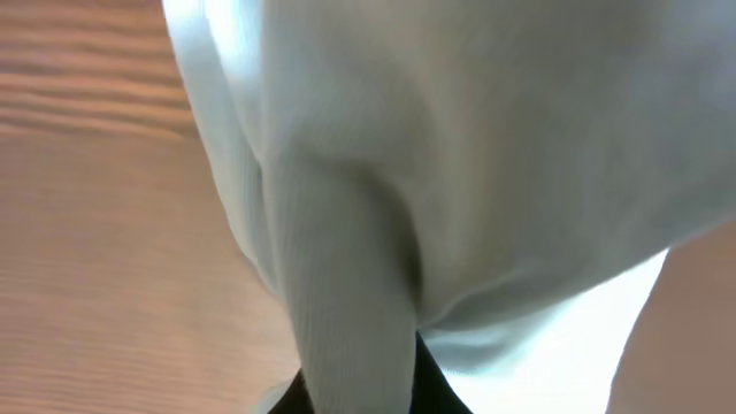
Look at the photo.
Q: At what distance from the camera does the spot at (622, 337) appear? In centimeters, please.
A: Approx. 17.1cm
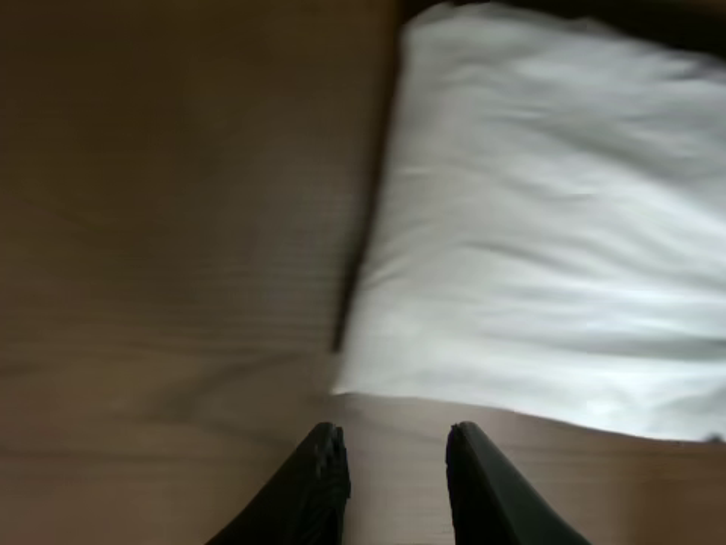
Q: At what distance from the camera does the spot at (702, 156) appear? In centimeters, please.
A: Approx. 21.9cm
